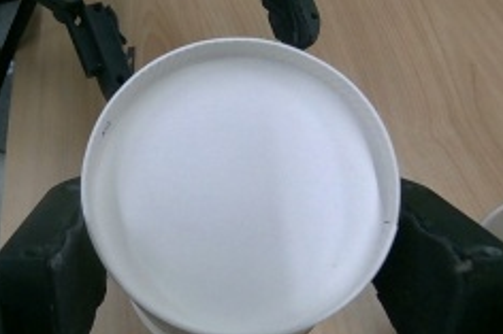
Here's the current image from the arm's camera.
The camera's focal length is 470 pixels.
Can I get the width of the inverted paper cup? In inches, please.
The span of the inverted paper cup from edge to edge is 2.2 inches.
